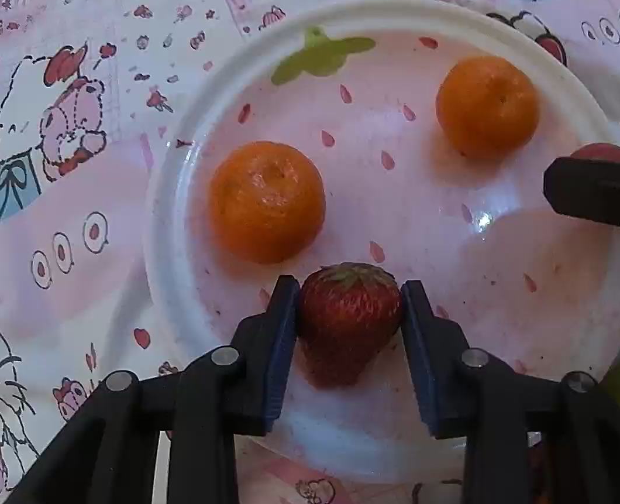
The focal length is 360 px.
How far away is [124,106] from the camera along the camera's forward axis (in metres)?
0.146

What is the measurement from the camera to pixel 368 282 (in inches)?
4.32

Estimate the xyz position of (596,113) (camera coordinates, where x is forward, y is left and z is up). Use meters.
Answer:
(0.113, -0.126, 0.057)

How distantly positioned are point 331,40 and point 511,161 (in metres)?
0.100

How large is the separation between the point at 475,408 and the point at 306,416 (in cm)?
6.5

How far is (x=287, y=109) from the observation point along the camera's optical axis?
0.151 m

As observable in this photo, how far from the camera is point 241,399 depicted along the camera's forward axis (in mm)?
73

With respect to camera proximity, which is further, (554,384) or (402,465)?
(402,465)

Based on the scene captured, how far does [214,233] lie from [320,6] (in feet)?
0.377

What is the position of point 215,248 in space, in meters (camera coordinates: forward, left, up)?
(0.135, 0.036, 0.001)

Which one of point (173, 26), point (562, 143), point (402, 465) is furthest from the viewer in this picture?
point (173, 26)

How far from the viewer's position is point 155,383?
0.077 meters

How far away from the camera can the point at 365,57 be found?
0.487 feet

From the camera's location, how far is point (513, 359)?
118 millimetres

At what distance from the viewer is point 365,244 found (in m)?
0.141

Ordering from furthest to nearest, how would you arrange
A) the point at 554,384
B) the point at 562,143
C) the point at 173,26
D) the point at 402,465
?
the point at 173,26, the point at 562,143, the point at 402,465, the point at 554,384

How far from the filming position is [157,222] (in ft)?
0.416

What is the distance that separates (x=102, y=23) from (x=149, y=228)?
15.9 cm

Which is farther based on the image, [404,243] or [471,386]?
[404,243]

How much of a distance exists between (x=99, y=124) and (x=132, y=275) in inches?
2.93

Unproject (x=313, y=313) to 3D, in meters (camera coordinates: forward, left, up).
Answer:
(0.109, -0.001, -0.019)

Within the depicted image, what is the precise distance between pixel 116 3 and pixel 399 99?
0.653 feet

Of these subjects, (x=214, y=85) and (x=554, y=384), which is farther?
(x=214, y=85)
